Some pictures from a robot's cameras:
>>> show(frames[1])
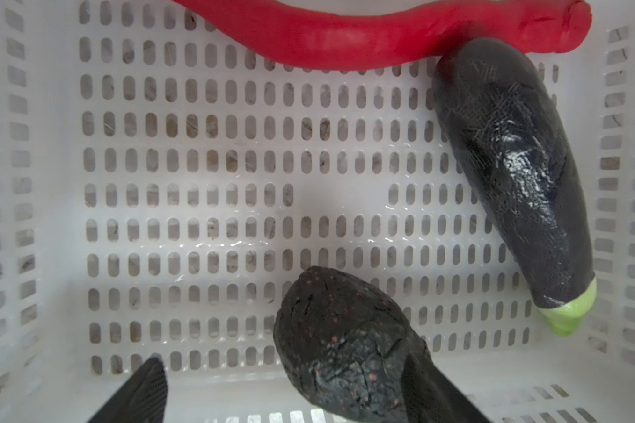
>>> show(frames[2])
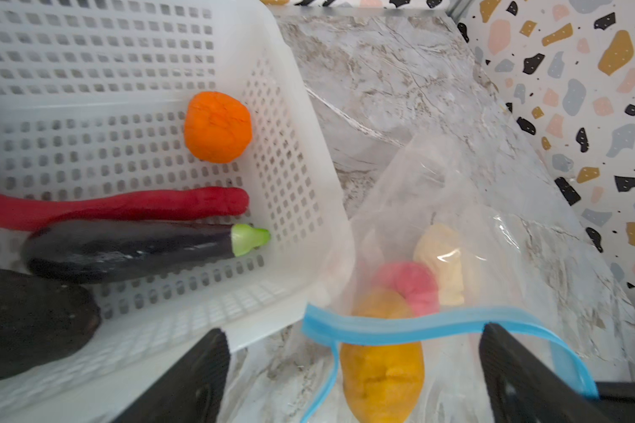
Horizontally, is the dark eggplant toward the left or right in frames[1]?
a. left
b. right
b. right

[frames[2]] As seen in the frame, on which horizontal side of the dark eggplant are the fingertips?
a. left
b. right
b. right

